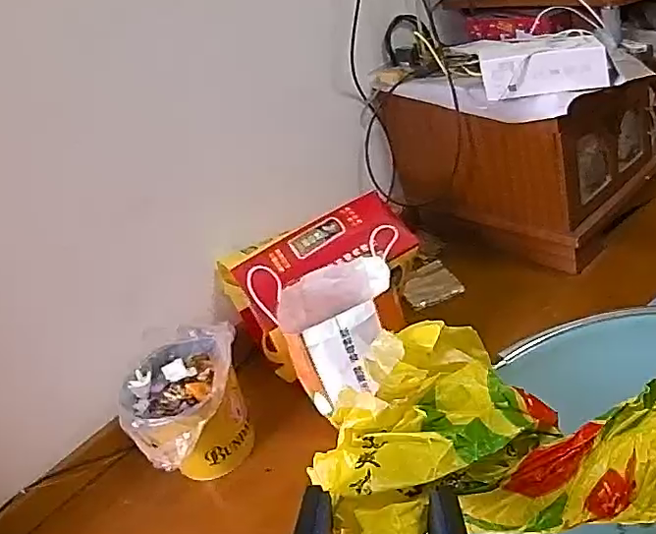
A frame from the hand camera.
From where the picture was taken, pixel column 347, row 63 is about 1339 mm away.
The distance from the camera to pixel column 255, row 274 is 1119 mm.
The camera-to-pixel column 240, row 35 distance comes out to 1176 mm.
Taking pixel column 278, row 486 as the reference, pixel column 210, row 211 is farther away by 244 mm.
